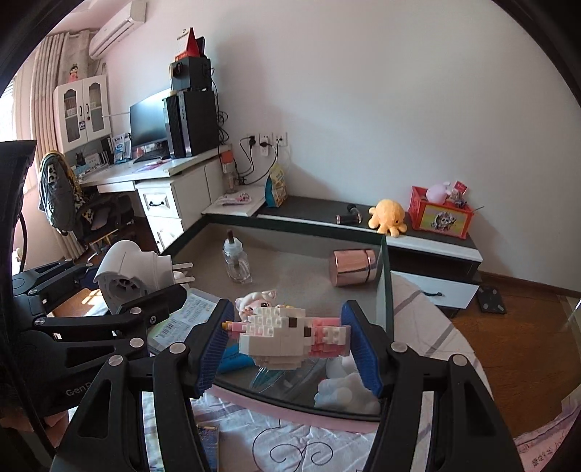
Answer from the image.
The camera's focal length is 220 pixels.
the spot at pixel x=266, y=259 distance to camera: 327mm
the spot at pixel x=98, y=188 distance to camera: 1094mm
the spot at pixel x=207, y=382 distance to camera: 69mm
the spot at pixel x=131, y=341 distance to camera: 79mm
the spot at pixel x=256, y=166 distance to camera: 1269mm
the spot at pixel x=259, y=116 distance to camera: 1100mm
